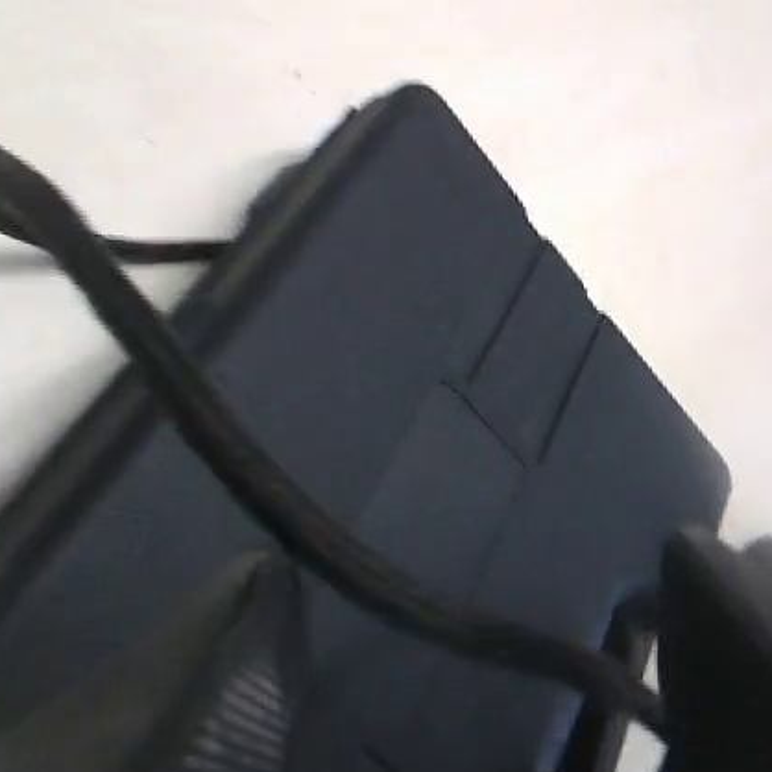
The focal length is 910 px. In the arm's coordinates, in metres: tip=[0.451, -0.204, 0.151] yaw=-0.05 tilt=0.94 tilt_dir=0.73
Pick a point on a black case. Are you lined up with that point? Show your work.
Black case: pixel (394, 331)
Going straight down, the gripper lands at: (108, 638)
Offset right in the image ≈ 0.077 m
Offset up in the image ≈ 0.089 m
Image right, in the arm's axes = (cos(yaw), sin(yaw)) = (cos(-0.05), sin(-0.05)) = (0.999, -0.050)
Image up, in the arm's axes = (-sin(yaw), cos(yaw)) = (0.050, 0.999)
Move = offset right * image right + offset up * image up = 0.077 * (0.999, -0.050) + 0.089 * (0.050, 0.999) = (0.081, 0.085) m
Goal = tip + move = (0.451, -0.204) + (0.081, 0.085) = (0.532, -0.119) m
Distance to move = sqrt(0.081^2 + 0.085^2) = 0.117 m
Lined up (within 0.02 m)? 0.117 >= 0.02, so no
